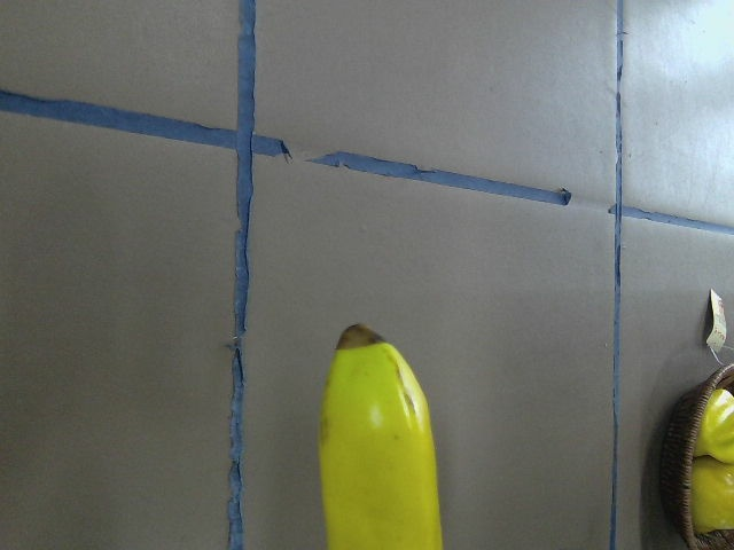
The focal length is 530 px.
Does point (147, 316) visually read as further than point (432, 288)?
No

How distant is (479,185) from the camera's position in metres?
0.400

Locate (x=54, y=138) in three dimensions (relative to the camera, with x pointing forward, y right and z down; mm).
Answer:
(232, -136, -61)

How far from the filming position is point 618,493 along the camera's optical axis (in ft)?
1.724

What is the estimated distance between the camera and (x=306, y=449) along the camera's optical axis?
0.309m

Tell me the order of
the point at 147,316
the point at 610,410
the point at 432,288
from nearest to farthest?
the point at 147,316 → the point at 432,288 → the point at 610,410

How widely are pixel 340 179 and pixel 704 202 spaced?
542 millimetres

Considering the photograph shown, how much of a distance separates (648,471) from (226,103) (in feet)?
1.816

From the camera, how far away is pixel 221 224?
0.912 ft

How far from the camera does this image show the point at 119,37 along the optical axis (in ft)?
0.812

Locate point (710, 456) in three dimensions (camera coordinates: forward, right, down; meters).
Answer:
(0.557, 0.360, 0.188)

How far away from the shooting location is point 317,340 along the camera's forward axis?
31.3cm

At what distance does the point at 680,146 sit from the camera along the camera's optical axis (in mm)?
609

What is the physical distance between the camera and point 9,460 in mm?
222

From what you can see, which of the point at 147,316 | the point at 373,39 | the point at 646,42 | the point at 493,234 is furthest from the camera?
the point at 646,42

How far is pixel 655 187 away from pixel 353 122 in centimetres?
40.0

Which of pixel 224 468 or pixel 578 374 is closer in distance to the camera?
pixel 224 468

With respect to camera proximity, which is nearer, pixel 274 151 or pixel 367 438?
pixel 367 438

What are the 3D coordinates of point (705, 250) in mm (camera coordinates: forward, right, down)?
(652, 415, -34)

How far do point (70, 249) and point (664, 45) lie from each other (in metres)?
0.625

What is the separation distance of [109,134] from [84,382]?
0.113 meters

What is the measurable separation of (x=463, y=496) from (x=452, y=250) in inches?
7.12

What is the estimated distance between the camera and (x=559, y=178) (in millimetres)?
462
